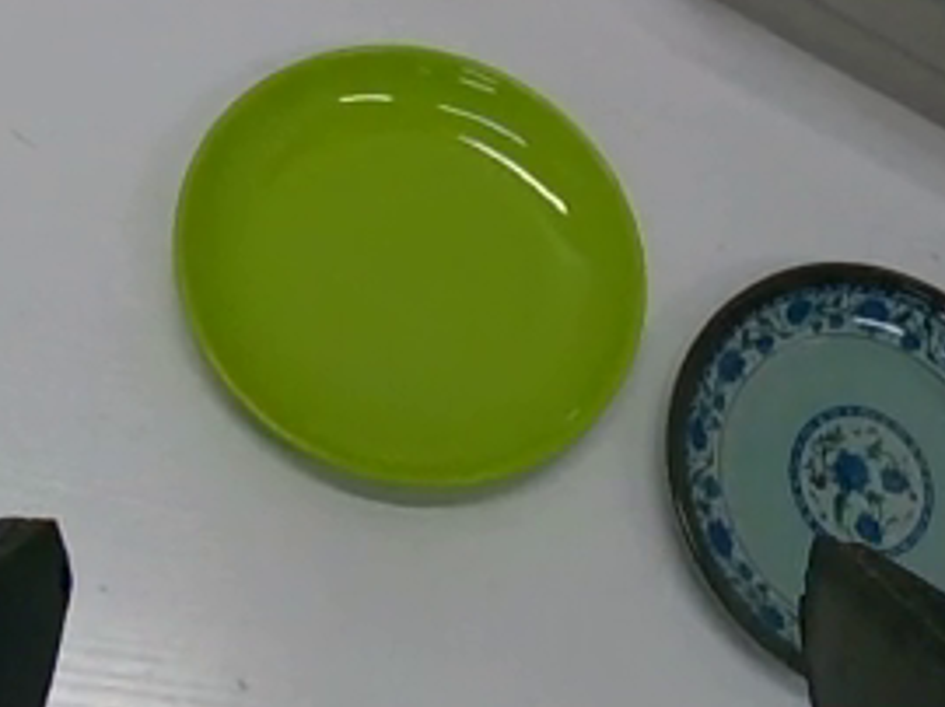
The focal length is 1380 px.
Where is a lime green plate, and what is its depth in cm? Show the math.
Position in the image: (404, 239)
Edge pixels: (194, 159), (626, 375)
Size in the image = √((626 − 194)² + (375 − 159)²) = 483 px
True size ≈ 15.0 cm
Distance from the camera = focal length × true size / size in the image = 1380 × 15.0 / 483 = 42.9 cm
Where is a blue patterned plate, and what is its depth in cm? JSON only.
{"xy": [848, 411], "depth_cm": 46.7}
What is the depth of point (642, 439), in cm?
44.7
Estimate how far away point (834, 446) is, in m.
0.462
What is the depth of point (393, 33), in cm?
47.2
